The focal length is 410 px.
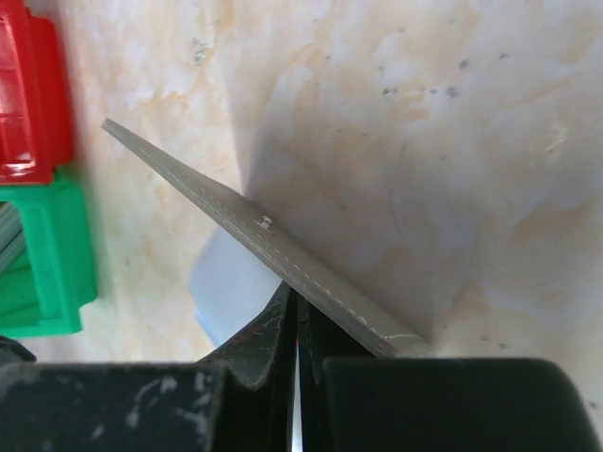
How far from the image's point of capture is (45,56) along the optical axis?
0.286 metres

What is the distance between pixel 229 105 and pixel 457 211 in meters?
0.110

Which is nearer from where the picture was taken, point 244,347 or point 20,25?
point 244,347

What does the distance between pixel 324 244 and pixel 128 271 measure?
7.73 inches

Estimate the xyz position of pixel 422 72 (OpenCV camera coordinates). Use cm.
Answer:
(3.5, -4.5, 11.8)

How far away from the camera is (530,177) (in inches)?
4.10

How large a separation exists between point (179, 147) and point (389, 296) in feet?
0.447

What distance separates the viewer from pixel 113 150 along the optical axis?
270 mm

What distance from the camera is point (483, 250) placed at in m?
0.117

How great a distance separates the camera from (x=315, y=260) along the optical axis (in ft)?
0.536

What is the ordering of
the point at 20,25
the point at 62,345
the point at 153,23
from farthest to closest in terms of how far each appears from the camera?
the point at 62,345
the point at 20,25
the point at 153,23

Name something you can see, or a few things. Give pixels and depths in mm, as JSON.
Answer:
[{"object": "green bin", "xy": [53, 273], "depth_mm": 308}]

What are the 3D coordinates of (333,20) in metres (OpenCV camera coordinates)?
(0.011, -0.068, 0.134)

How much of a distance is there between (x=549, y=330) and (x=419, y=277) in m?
0.040

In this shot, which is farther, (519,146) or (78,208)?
(78,208)

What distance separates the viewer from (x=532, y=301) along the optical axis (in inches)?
4.35

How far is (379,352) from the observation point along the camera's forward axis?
8.5 cm

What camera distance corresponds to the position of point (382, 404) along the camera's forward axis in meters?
0.031
